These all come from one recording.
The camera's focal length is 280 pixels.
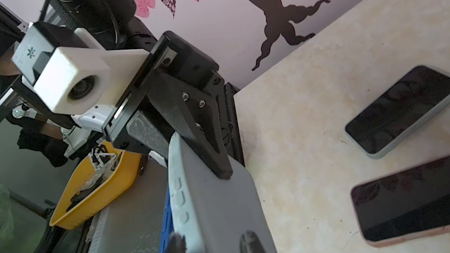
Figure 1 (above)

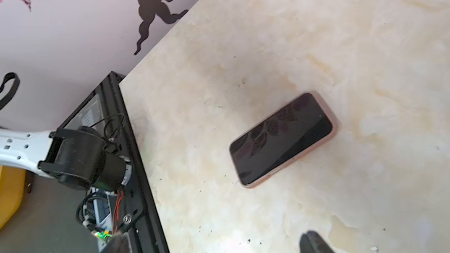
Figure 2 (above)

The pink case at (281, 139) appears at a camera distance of 0.394 meters.
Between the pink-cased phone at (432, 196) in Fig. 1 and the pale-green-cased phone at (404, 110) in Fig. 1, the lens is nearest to the pink-cased phone.
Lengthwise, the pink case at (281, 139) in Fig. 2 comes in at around 0.154 meters.
